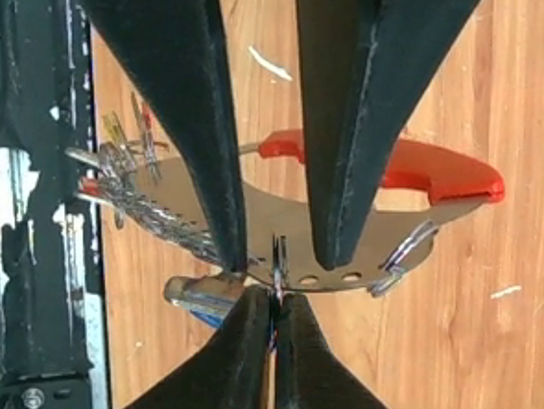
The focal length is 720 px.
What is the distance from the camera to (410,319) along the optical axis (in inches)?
20.55

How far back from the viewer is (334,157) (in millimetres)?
122

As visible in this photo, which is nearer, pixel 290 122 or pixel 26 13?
pixel 26 13

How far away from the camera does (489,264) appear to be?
0.531m

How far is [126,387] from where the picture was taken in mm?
480

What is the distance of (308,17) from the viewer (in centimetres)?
13.3

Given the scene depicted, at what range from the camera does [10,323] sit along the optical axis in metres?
0.454

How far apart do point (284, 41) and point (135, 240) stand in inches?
6.31

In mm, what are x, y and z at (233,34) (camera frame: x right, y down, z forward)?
(-24, -108, 457)

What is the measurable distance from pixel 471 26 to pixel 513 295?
204mm

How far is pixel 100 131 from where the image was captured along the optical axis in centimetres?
45.0

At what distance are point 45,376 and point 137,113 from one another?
18.0 cm

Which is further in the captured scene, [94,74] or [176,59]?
[94,74]

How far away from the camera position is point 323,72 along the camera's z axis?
0.124m

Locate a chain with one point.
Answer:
[155, 212]

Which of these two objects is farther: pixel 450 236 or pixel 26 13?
pixel 450 236

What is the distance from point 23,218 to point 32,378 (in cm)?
10.5

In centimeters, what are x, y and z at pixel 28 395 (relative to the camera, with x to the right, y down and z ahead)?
(-15.5, 12.2, 46.1)
